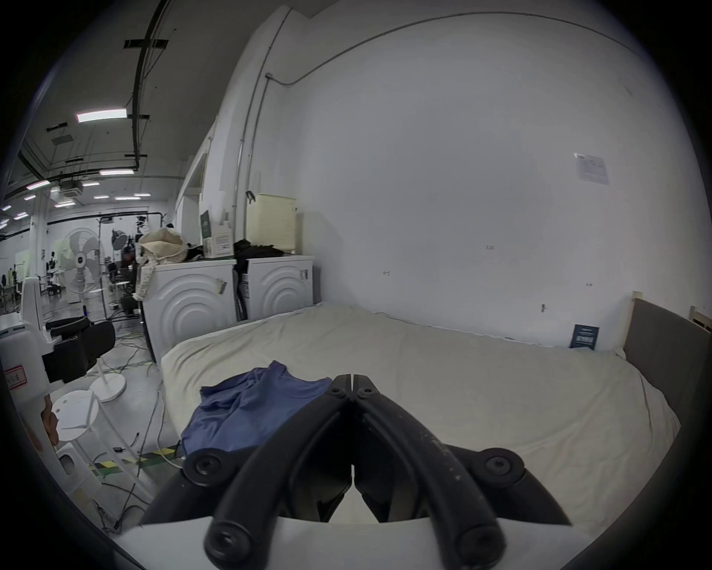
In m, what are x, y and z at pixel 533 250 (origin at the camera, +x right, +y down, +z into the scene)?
(0.909, -0.181, 0.818)

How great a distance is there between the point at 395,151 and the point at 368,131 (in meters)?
0.322

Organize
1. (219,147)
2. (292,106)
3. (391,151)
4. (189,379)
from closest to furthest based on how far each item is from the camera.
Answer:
(189,379)
(391,151)
(219,147)
(292,106)

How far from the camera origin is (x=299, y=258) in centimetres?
150.7

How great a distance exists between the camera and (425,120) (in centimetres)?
104.7

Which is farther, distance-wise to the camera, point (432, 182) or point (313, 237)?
point (313, 237)

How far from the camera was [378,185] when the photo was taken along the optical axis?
4.372ft

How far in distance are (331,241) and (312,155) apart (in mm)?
880

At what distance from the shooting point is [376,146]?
4.237 ft

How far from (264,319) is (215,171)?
1876mm

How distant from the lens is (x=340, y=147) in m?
1.484

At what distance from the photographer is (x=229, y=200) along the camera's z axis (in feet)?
5.719

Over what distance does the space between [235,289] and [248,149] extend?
5.470 ft

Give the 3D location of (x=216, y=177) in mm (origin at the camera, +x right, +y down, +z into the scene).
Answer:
(-1462, -1132, 1701)

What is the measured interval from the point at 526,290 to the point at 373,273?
96.4cm

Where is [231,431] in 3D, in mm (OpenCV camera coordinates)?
(-268, 313, 330)

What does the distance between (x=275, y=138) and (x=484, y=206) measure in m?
2.339

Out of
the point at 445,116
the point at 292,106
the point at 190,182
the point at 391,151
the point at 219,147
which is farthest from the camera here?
the point at 190,182

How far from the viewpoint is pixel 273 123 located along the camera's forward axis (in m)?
1.896

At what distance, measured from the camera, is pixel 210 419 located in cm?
36.2

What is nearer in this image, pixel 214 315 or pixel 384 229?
pixel 214 315

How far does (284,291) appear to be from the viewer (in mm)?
1430

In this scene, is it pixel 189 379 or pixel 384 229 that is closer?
pixel 189 379
